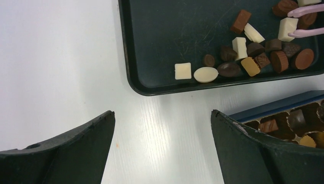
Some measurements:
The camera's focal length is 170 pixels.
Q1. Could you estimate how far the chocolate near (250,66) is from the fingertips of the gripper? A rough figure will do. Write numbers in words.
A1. twenty centimetres

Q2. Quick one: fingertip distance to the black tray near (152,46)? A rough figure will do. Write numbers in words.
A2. nineteen centimetres

